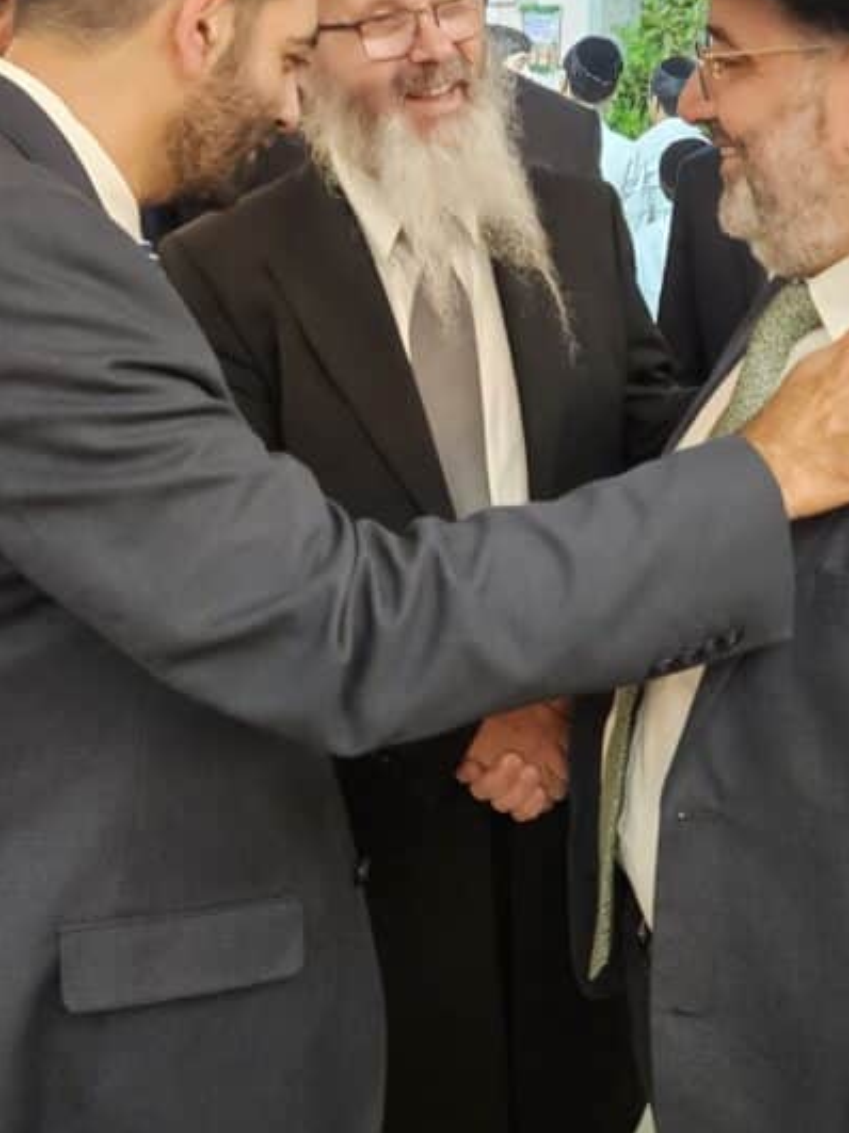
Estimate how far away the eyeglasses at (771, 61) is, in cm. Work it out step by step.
Endpoints: (686, 99), (835, 43)
Real span: about 10.1 cm
Span in pixels = sqrt((835 - 686)^2 + (99 - 43)^2) = 159 px
Focal length: about 1450 px
Depth = focal length * real span / span in pixels = 1450 * 10.1 / 159 = 92.1 cm
